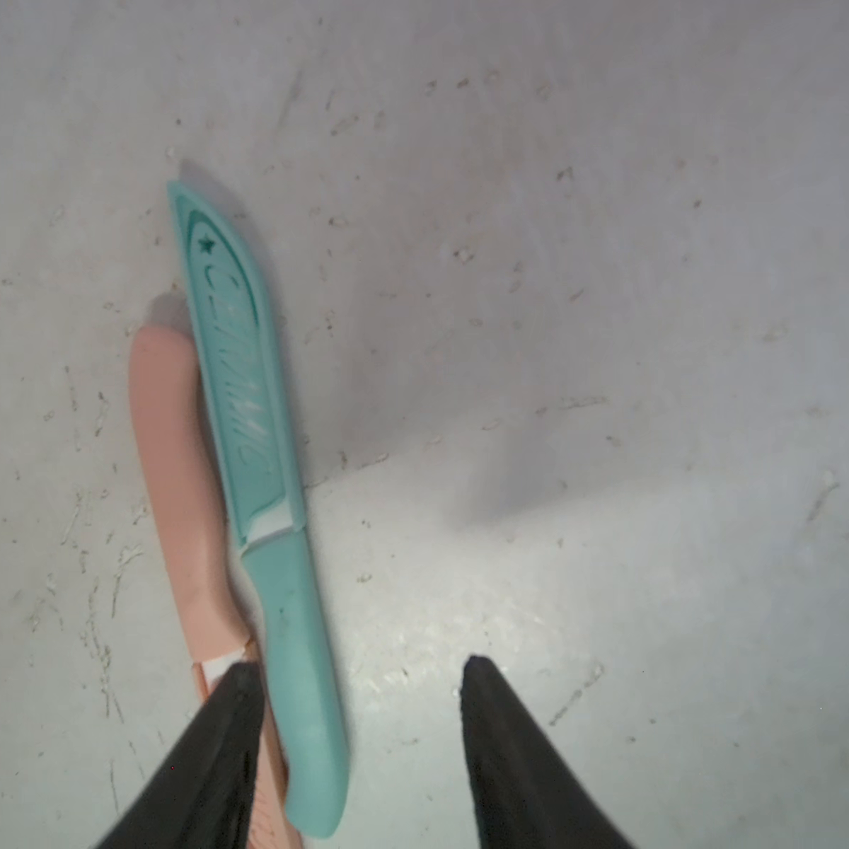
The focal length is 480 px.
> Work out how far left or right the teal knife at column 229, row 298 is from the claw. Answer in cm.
3.2 cm left.
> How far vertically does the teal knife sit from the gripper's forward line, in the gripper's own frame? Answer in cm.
5.9 cm up.
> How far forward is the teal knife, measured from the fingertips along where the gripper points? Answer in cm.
5.4 cm.
